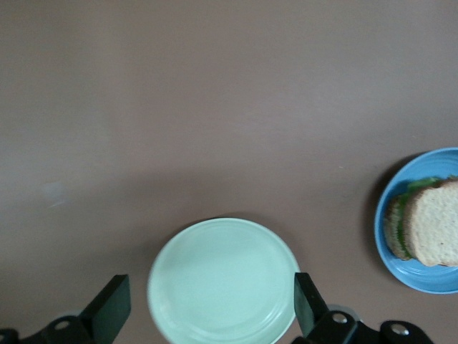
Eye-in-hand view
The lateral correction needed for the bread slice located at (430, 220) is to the right.
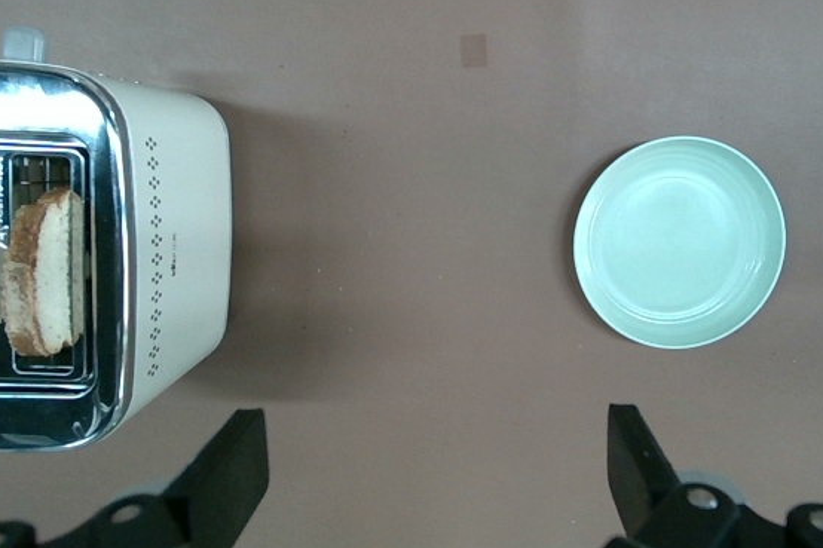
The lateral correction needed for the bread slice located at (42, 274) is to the left.
